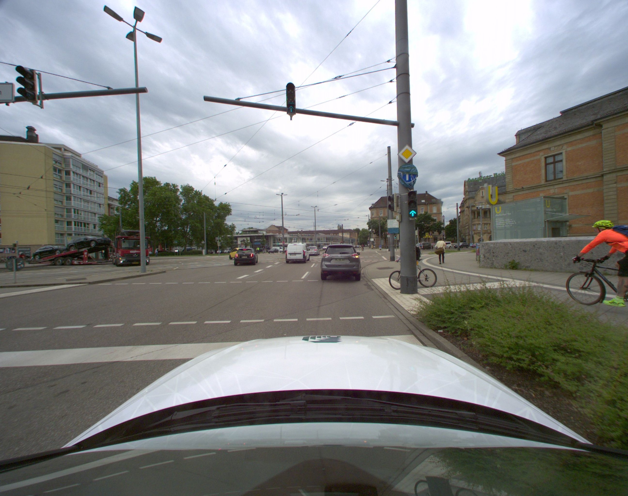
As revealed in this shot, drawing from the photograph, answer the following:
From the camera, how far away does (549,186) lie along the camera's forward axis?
22.6 metres

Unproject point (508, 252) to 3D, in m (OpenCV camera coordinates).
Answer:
(9.17, 0.29, 11.34)

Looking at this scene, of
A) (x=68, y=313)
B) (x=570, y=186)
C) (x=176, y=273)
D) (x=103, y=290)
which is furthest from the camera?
(x=570, y=186)

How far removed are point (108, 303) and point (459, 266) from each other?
15.6 m

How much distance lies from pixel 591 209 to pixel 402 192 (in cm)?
2463

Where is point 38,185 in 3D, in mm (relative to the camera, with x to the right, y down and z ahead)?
(-54712, -11726, 45996)

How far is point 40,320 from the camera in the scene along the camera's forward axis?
5119 mm

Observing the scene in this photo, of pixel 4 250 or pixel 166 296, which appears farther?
pixel 4 250

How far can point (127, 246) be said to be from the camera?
77.1 ft

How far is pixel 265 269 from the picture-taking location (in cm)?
1644

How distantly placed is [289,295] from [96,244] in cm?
3340

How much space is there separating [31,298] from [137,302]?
13.3 ft

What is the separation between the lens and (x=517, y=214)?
57.6ft

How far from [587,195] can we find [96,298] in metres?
33.6

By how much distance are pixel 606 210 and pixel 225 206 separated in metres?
81.3

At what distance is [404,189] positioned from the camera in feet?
24.3

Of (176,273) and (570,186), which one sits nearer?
(176,273)

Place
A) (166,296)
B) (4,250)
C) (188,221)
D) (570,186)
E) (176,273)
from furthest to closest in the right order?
(188,221)
(4,250)
(570,186)
(176,273)
(166,296)

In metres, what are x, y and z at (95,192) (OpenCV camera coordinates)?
(-55.68, -13.43, 58.70)

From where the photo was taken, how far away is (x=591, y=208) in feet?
66.6

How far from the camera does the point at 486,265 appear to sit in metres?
12.4

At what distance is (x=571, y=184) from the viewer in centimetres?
2133

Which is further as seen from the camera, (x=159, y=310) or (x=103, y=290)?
(x=103, y=290)
